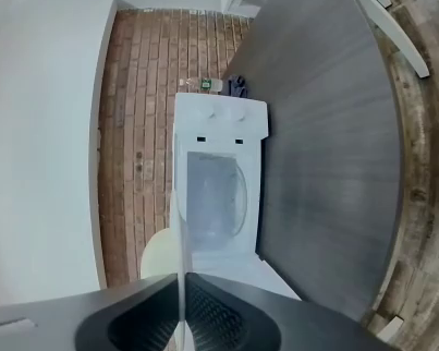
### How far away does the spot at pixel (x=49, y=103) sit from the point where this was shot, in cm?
Its depth is about 56.1 centimetres.

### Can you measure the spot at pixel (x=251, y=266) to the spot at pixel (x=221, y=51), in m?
1.160 metres

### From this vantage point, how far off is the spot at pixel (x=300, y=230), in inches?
Approximately 13.0 inches.

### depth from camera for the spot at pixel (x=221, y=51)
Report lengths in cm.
94.7 centimetres or so.

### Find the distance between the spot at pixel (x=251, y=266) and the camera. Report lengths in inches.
15.7 inches from the camera.

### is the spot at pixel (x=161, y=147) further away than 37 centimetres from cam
Yep.

